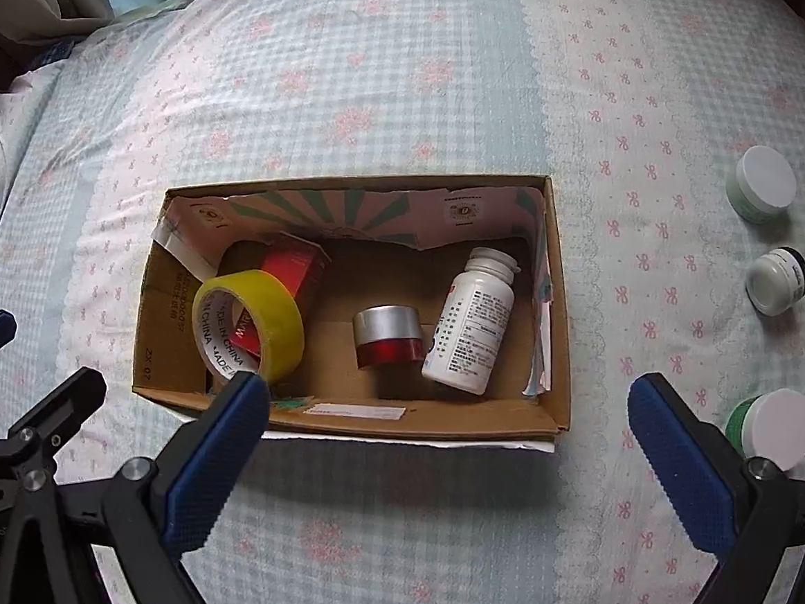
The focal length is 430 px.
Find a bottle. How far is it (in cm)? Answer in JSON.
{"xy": [471, 327], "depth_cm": 30.1}
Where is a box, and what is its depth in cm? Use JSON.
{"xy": [378, 265], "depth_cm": 36.7}
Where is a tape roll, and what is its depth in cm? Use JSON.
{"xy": [274, 312], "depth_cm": 29.8}
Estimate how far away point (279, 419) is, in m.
0.239
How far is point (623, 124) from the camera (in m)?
0.394
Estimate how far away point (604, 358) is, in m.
0.327
